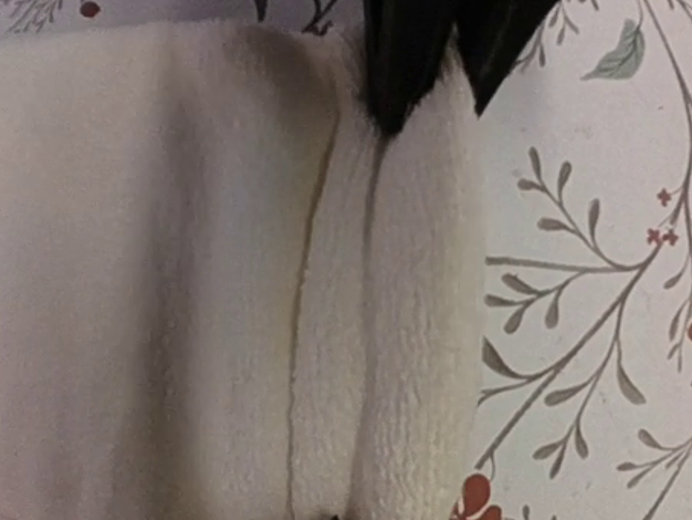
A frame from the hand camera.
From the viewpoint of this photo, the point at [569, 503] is 104 mm away.
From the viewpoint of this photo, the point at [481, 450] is 108 mm away.
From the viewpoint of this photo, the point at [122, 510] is 104 mm away.
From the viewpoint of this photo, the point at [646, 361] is 108 mm away.
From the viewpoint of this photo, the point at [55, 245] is 114 mm away.
